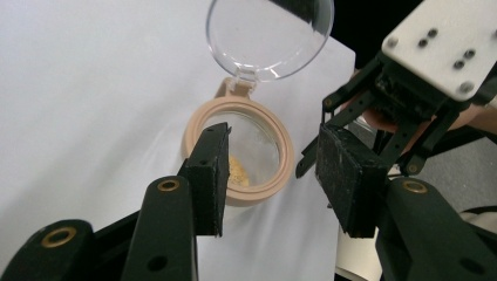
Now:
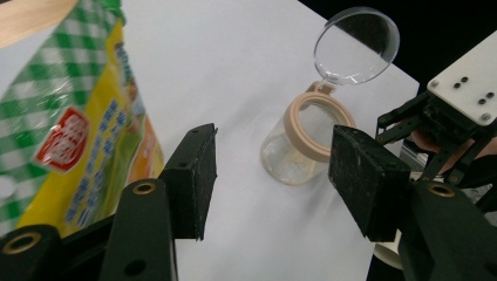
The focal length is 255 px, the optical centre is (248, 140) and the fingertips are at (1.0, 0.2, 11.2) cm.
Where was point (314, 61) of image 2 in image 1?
[211, 51]
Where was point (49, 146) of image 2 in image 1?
out of view
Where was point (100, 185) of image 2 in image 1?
out of view
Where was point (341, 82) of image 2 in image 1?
[260, 76]
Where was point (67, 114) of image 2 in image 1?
out of view
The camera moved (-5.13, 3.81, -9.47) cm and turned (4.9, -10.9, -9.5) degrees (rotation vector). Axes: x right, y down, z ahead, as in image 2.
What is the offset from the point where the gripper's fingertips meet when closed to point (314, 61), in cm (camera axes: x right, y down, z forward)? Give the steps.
Match in image 1: (211, 51)
Lens distortion: small
Corrected for the turn = (211, 51) rotated by (-4.9, 10.9, 9.5) degrees = (273, 74)
Parallax in x = 273 - 314 = -41 px
Pixels from centre = 273 - 248 = 25 px
Depth = (focal length * move right - pixels from centre * move ahead) / parallax = (255 * (-5.13) - 25 * (-9.47)) / (-41) = (-1308.15 - (-236.75)) / (-41) = -1071.4 / (-41) = 26.1 cm
Right of the camera = (x - centre x) * depth / focal length = (314 - 248) * 26.1 / 255 = 6.8 cm
Down from the camera = (y - centre y) * depth / focal length = (61 - 140) * 26.1 / 255 = -8.1 cm
Offset = (right, down, depth) - fingertips = (6.8, -8.1, 26.1) - (1.0, 0.2, 11.2) = (5.8, -8.3, 14.9) cm
Would the fingertips close on that exact spot? no
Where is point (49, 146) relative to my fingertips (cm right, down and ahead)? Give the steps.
Match in image 1: out of view, so can't triangulate
Depth ~ 9.6 cm
Right of the camera = (x - centre x) * depth / focal length = (49 - 248) * 9.6 / 255 = -7.5 cm
Down from the camera = (y - centre y) * depth / focal length = (146 - 140) * 9.6 / 255 = 0.2 cm
Offset = (right, down, depth) - fingertips = (-7.5, 0.2, 9.6) - (1.0, 0.2, 11.2) = (-8.5, 0.0, -1.6) cm
Would the fingertips close on that exact spot? no
